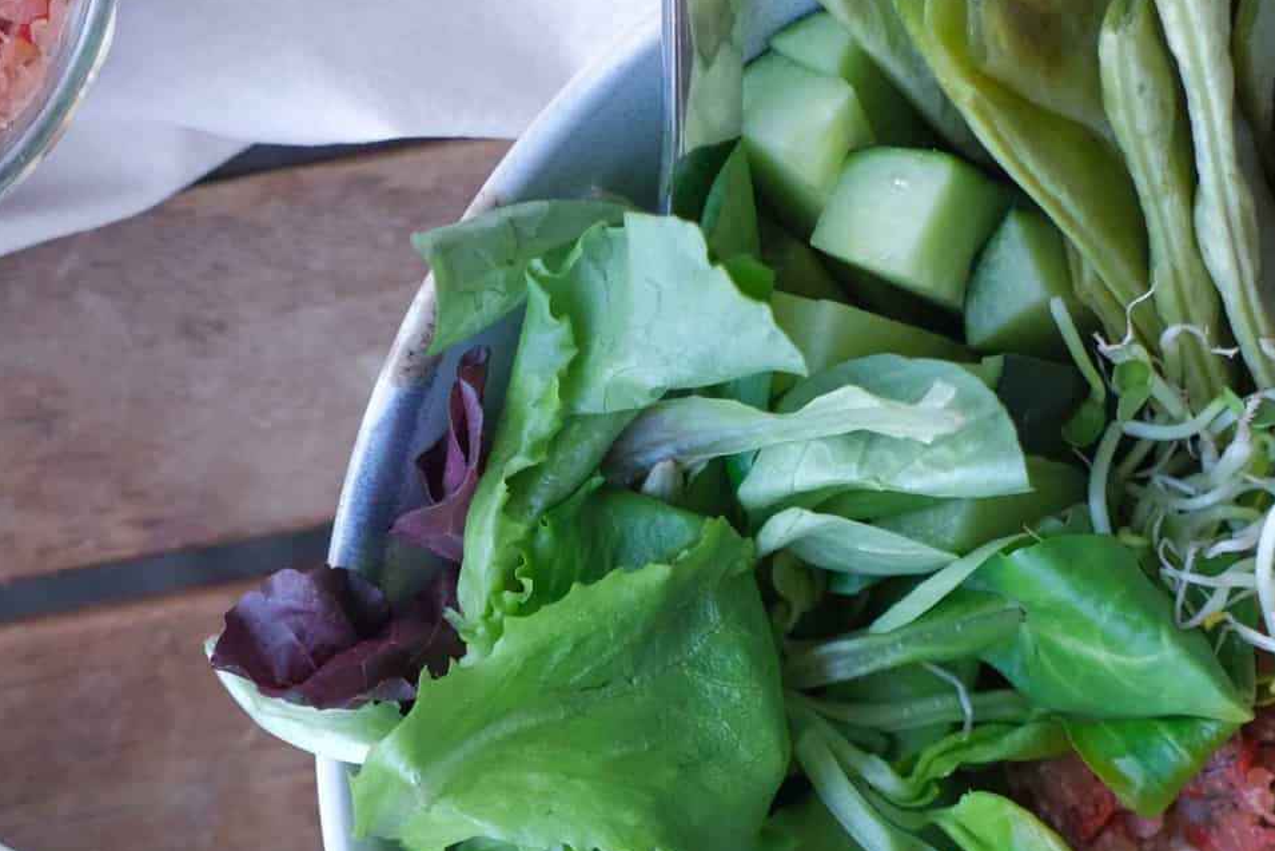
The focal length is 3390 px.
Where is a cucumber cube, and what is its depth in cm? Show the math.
Location: (909, 219)
Edge pixels: (824, 211), (992, 227)
Span in pixels = √((992 - 824)² + (227 - 211)²) = 169 px
Physical span ≈ 2.0 cm
Distance = focal length · physical span / span in pixels = 3390 · 2.0 / 169 = 40.1 cm
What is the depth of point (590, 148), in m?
0.42
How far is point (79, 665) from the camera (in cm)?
47.0
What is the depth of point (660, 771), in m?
0.39
